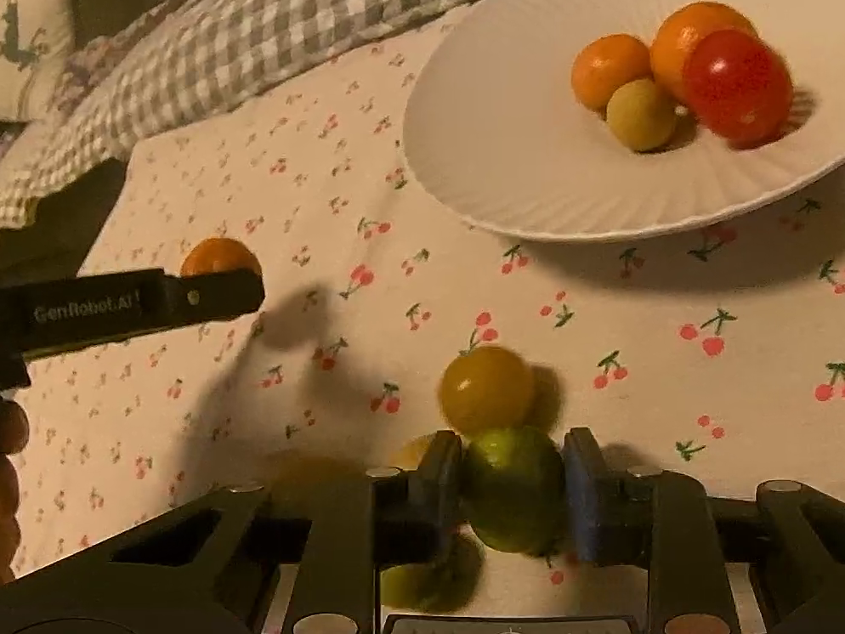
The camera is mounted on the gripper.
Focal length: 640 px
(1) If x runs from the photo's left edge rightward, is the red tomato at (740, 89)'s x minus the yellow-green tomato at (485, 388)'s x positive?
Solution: yes
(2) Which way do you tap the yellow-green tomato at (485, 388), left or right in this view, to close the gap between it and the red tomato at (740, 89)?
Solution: right
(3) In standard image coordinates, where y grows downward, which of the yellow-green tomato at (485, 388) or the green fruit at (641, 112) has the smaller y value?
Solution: the green fruit
